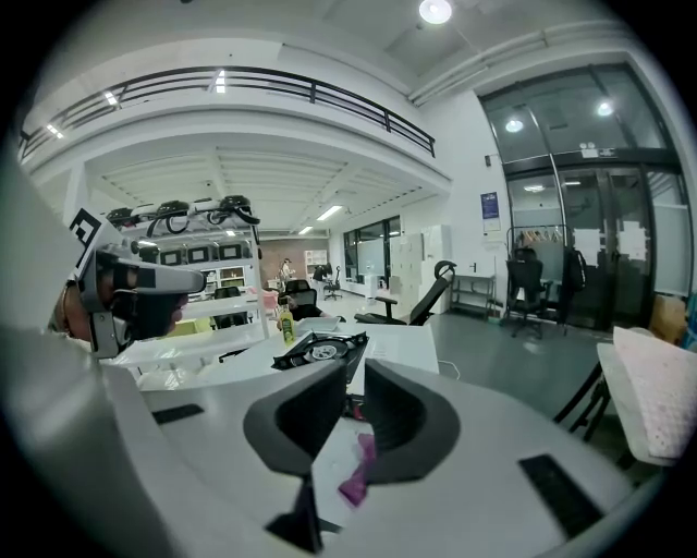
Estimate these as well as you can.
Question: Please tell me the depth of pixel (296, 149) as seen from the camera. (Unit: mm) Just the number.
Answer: 1473

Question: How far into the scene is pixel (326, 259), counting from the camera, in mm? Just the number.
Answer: 6270

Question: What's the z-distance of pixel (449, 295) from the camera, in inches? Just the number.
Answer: 111.2

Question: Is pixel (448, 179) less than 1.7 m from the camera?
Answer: No

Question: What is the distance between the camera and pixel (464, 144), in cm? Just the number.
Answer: 225.6

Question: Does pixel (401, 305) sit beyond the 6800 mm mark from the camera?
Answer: No

